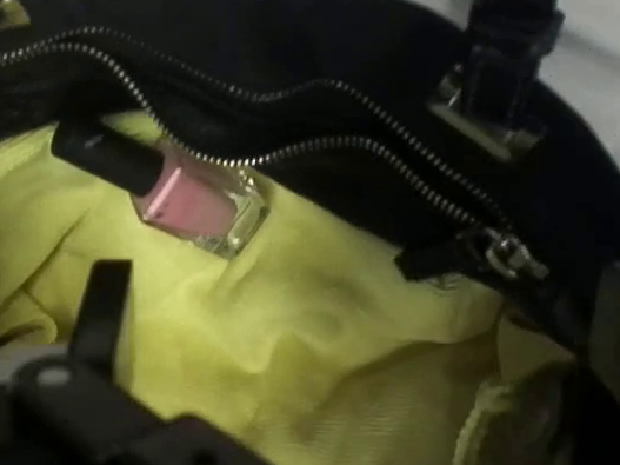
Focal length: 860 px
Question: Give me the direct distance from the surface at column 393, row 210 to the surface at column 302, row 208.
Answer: Straight line: 6.6 cm.

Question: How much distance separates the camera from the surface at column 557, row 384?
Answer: Roughly 28.4 cm.

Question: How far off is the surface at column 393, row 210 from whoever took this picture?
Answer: Approximately 27.0 cm.

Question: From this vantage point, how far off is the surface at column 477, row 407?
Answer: 27.5 cm from the camera.

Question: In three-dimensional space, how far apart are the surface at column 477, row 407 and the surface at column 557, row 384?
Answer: It's about 2.8 cm.

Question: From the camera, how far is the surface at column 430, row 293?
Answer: Roughly 33.0 cm from the viewpoint.

